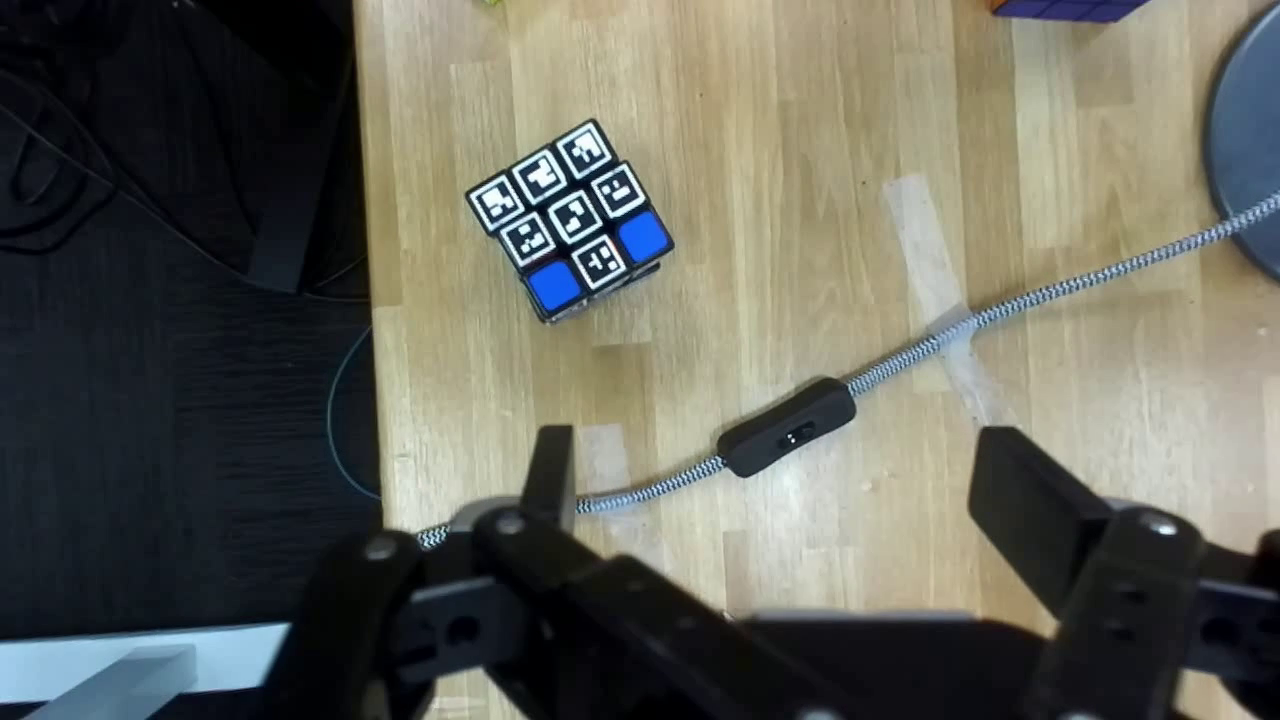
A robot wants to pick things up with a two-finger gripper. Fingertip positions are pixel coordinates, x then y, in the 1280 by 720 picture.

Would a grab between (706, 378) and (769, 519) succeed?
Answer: Yes

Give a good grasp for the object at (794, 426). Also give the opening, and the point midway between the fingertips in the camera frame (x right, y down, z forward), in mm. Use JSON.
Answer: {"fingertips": [[714, 404], [773, 487]], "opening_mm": 45, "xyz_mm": [45, 36, 317]}

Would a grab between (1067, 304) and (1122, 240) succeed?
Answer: No

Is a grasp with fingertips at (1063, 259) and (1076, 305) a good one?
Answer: Yes

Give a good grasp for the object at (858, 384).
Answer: [[995, 275], [1022, 335]]

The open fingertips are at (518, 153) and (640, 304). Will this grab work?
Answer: Yes

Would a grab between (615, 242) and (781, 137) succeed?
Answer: No

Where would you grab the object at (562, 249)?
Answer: [[491, 282], [659, 180]]

